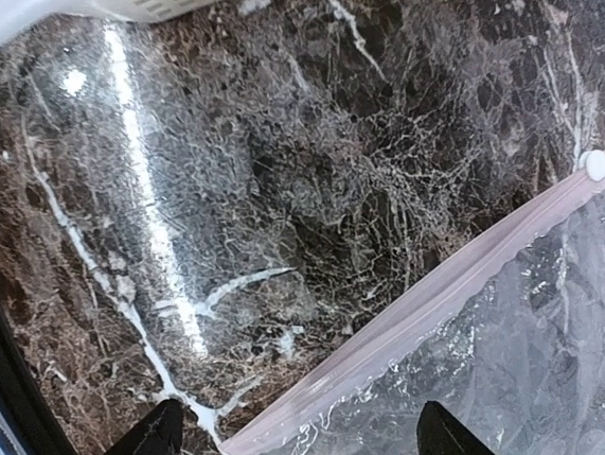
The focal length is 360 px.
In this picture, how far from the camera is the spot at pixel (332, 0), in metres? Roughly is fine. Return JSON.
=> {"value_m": 0.15}
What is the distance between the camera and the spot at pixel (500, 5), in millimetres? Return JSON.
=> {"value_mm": 146}
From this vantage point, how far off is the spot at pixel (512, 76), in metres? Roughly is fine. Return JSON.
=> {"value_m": 0.15}
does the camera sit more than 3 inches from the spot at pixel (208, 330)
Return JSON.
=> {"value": true}
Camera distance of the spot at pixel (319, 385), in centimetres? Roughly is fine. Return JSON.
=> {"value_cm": 17}
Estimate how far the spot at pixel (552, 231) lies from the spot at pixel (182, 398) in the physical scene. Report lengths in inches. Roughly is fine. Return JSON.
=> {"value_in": 9}
